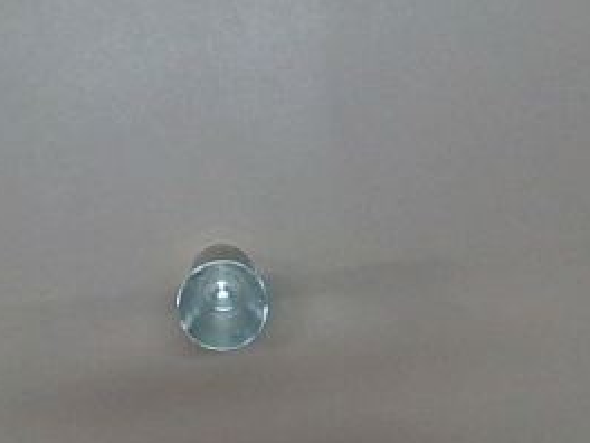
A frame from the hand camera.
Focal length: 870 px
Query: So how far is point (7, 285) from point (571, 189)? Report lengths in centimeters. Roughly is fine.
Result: 38 cm
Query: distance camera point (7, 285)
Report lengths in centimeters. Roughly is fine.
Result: 56 cm
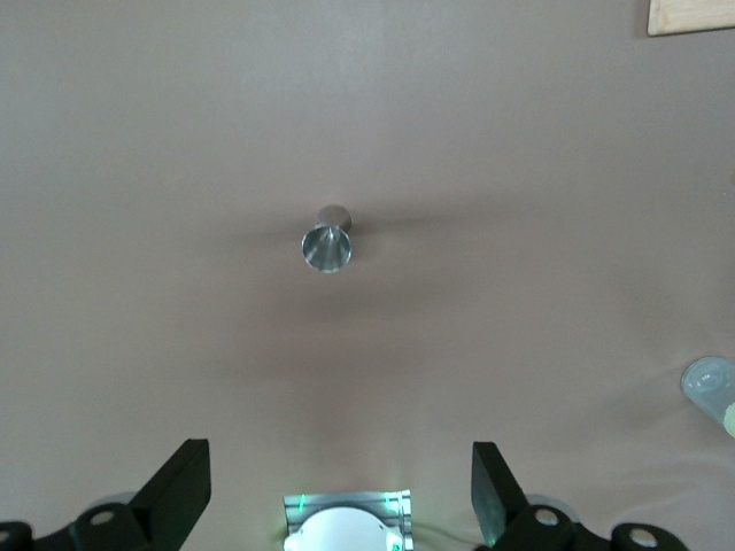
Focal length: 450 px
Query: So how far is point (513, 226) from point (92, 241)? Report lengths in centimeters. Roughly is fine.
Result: 52 cm
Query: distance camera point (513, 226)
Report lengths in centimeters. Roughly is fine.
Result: 54 cm
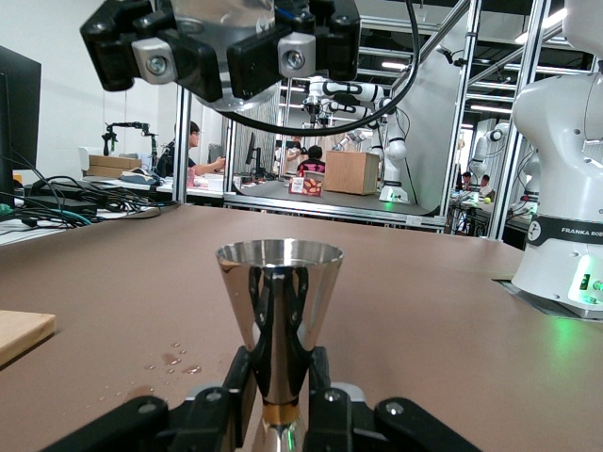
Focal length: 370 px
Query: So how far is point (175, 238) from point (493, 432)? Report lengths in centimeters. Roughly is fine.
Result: 72 cm
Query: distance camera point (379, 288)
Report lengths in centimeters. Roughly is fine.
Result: 64 cm
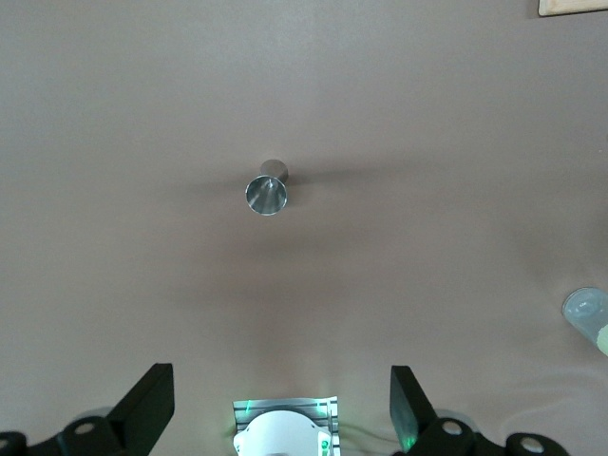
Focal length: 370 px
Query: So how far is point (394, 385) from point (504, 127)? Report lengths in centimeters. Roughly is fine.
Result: 49 cm
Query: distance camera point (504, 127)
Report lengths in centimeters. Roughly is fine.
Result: 51 cm
